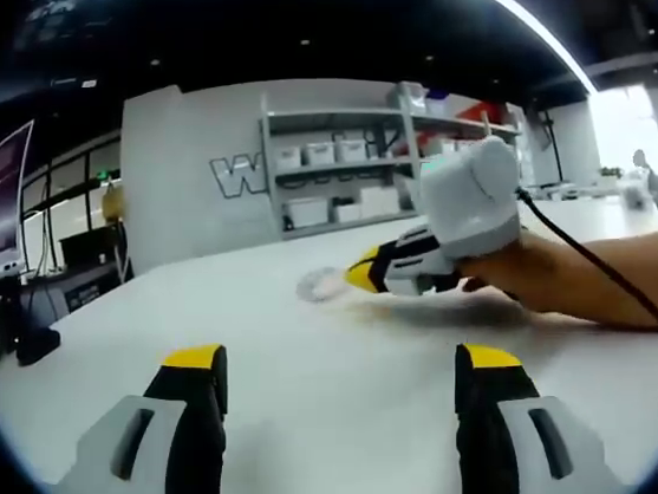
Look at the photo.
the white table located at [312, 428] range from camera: 0.11 m
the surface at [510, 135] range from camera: 3.07 m
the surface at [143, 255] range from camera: 2.13 m
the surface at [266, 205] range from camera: 2.66 m
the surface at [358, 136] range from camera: 2.97 m
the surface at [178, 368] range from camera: 0.08 m
